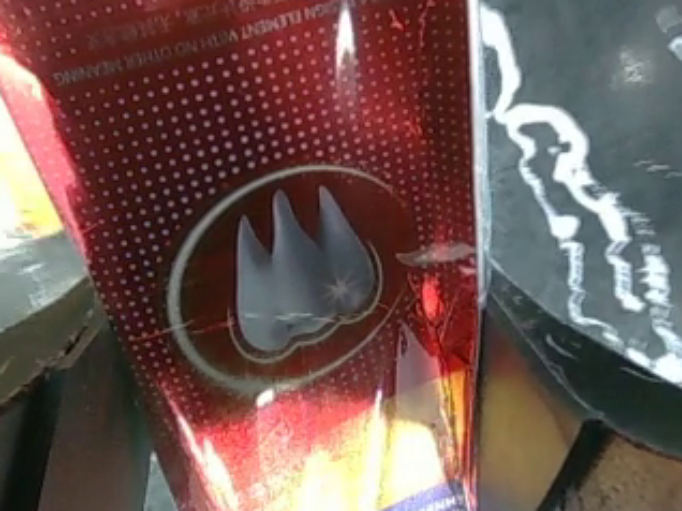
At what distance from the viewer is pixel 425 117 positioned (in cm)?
9.6

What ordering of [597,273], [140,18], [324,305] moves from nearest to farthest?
[140,18]
[324,305]
[597,273]

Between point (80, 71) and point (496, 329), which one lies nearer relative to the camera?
point (80, 71)

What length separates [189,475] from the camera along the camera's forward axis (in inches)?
4.81

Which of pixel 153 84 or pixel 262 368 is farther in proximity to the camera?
pixel 262 368

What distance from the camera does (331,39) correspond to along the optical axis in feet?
0.291

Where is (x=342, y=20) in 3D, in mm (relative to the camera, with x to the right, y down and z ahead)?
(0, -25, 88)

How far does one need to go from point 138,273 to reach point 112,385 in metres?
0.014

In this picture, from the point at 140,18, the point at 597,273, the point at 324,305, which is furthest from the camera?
the point at 597,273

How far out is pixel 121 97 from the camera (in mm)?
88

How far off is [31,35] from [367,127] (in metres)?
0.038

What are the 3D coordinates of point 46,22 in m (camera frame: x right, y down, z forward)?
(-0.030, -0.024, 0.083)

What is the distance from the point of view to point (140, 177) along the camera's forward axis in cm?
9.3

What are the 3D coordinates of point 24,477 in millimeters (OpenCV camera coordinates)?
(-27, 19, 74)

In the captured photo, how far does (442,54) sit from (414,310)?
0.036m

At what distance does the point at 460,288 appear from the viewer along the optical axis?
113 mm

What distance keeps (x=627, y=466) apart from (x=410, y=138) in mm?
44

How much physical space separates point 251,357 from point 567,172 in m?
0.157

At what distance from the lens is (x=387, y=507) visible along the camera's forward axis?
135mm

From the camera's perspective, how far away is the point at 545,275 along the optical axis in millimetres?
256

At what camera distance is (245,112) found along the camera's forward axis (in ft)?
0.300

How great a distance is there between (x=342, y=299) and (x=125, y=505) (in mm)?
39

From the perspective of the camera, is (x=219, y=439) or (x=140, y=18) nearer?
(x=140, y=18)
